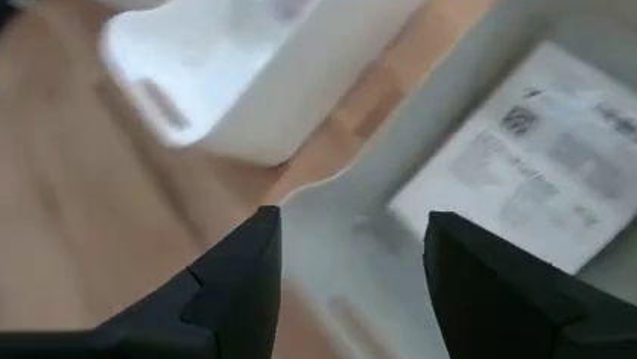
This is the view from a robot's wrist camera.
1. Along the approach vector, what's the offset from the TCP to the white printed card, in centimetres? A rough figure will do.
12 cm
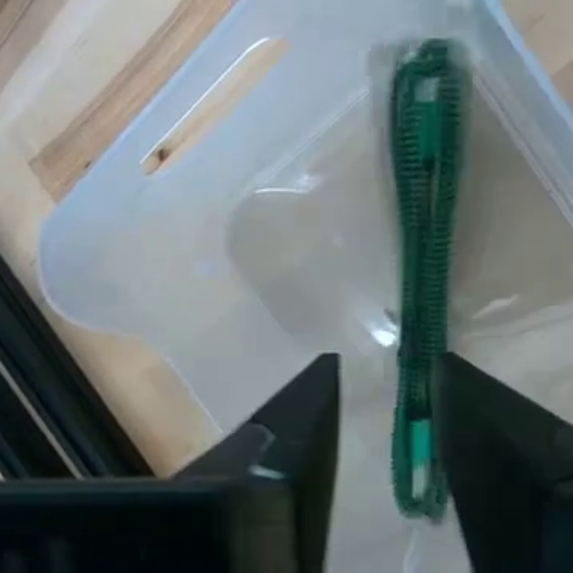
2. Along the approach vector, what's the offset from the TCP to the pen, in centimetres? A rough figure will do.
8 cm
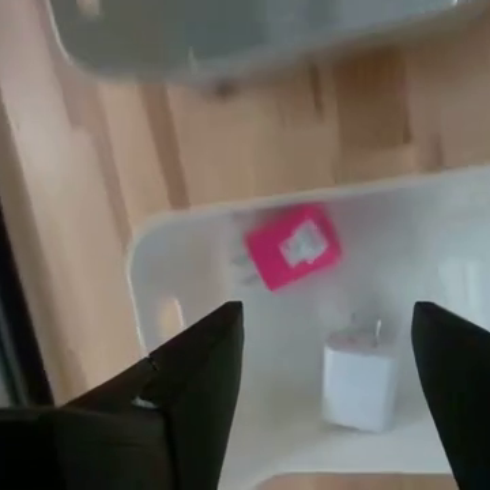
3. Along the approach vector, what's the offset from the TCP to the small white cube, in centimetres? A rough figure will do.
9 cm
